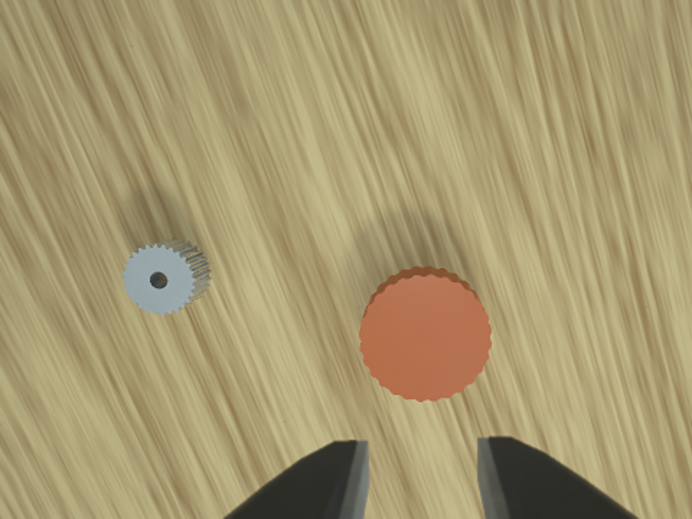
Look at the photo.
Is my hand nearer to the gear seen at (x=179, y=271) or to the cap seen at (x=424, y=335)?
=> cap
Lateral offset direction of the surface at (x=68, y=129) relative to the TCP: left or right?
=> left
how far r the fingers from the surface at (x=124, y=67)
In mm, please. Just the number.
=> 201
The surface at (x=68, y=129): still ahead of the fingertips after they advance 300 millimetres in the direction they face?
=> no
